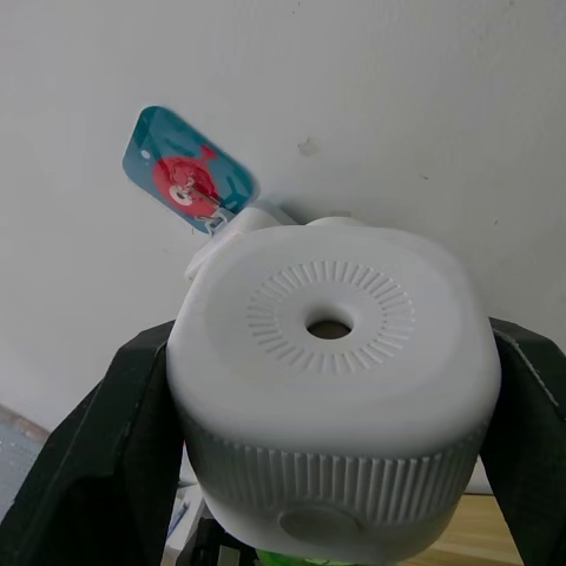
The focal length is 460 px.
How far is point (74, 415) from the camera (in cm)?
6.5
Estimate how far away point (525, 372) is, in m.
0.071
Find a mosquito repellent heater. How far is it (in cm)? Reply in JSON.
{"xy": [334, 372], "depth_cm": 7.1}
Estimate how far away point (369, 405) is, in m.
0.066
